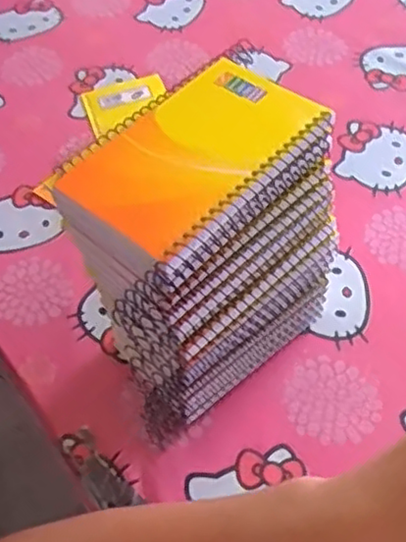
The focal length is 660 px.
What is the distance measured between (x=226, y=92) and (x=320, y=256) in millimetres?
120

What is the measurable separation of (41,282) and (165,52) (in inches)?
12.31

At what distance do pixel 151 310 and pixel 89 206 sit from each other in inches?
2.34

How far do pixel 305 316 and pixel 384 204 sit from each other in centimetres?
15.1

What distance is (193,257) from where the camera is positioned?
325mm

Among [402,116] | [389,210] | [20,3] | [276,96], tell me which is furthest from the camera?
[20,3]

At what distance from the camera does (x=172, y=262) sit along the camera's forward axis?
30.4 centimetres

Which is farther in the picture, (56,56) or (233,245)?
(56,56)

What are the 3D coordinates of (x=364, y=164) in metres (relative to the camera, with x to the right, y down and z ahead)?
(0.143, -0.094, 0.584)

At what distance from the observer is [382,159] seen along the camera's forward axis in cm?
58.6

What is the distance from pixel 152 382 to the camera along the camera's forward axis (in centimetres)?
36.7

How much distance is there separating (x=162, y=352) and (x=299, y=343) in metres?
0.154

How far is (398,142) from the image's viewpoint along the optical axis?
596 mm

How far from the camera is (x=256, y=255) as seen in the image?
36.7cm

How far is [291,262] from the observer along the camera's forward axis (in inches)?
15.76

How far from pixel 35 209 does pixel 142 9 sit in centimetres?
30.9

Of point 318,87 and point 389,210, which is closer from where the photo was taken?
point 389,210

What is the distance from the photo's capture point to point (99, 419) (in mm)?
454

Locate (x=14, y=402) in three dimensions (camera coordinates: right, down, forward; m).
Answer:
(-0.427, 0.297, 1.530)

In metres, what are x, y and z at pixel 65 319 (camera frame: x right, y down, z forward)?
(-0.103, 0.037, 0.507)

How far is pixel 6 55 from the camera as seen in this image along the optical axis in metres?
0.729

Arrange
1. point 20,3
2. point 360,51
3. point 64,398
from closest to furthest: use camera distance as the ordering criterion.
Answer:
point 64,398 → point 360,51 → point 20,3
